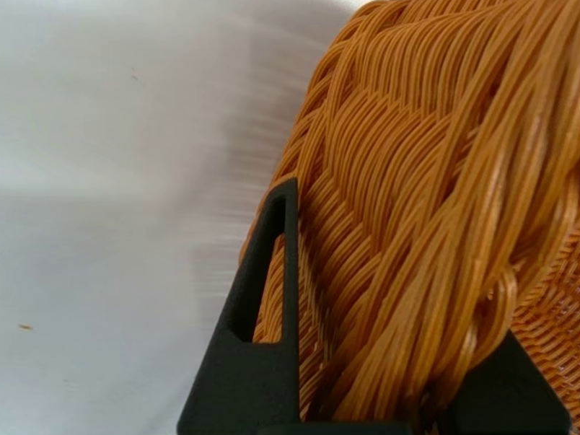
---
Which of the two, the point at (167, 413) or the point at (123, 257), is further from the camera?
point at (167, 413)
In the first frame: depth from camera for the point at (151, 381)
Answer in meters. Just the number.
0.189
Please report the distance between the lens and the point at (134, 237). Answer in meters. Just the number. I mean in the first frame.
0.161
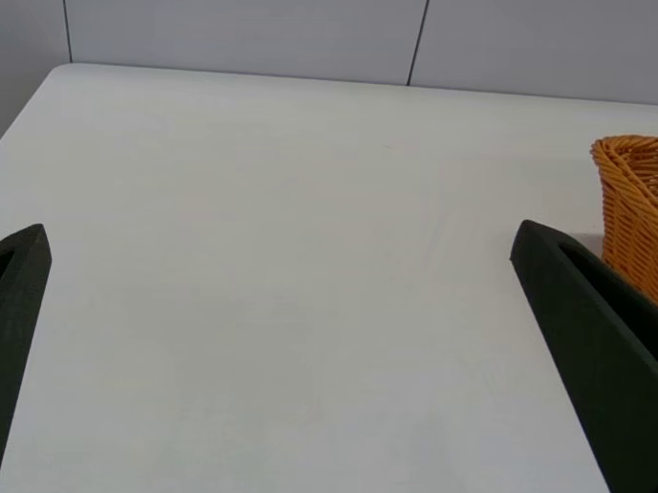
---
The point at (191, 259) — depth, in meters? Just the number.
0.426
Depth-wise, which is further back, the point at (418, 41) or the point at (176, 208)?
point at (418, 41)
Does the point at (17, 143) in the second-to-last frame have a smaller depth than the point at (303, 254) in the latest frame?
Yes
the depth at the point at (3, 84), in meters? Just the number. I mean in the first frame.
0.123
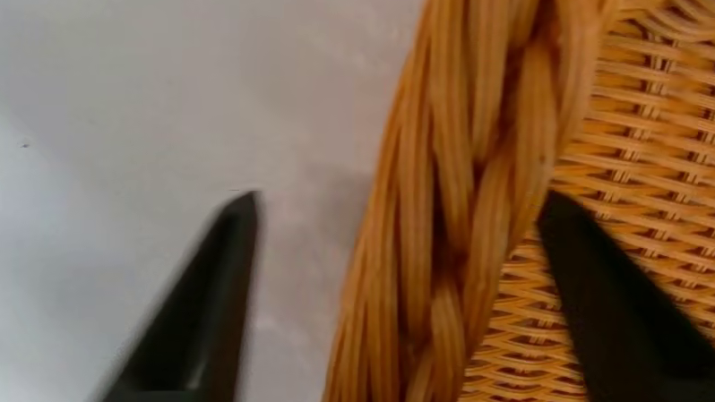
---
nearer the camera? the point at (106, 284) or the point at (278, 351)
point at (106, 284)
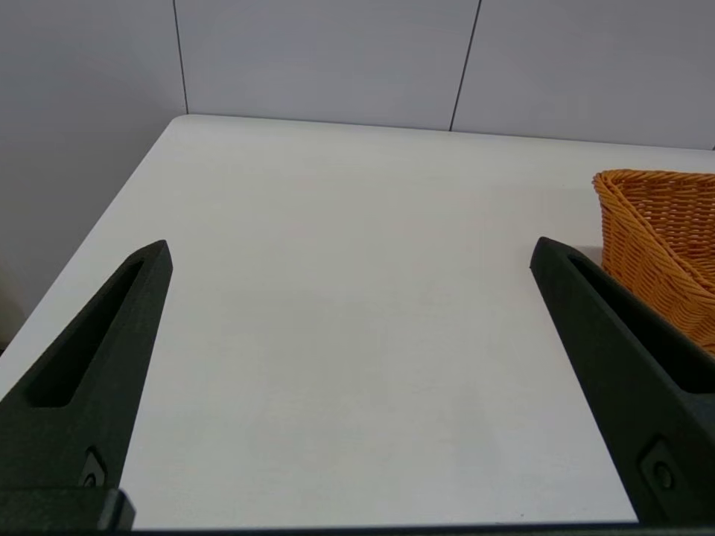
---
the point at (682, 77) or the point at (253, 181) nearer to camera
point at (253, 181)
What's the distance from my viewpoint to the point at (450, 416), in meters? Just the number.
0.336
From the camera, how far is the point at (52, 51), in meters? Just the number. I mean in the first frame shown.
0.126
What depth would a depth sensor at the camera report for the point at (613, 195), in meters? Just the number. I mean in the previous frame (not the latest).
0.164
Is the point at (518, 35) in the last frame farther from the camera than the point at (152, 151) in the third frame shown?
Yes
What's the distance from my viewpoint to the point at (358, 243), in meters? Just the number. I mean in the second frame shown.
0.476
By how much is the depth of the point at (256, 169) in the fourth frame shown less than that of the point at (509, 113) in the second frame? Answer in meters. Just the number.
0.145
